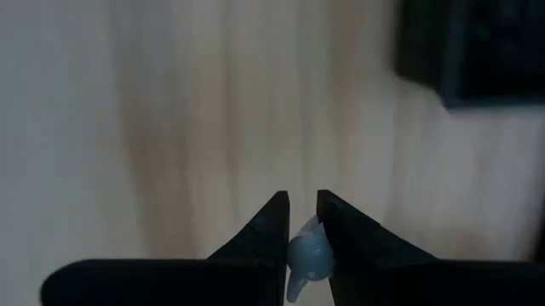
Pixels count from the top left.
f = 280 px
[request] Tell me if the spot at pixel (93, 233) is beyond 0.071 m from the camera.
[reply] Yes
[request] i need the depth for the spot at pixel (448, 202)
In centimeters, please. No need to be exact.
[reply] Depth: 19 cm.
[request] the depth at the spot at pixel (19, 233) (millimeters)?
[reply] Estimated at 134 mm.
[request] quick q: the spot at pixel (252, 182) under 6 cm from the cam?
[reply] No
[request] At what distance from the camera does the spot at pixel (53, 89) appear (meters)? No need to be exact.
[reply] Estimated at 0.12 m.
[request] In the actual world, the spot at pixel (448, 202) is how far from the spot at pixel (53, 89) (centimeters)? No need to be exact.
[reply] Looks like 23 cm.
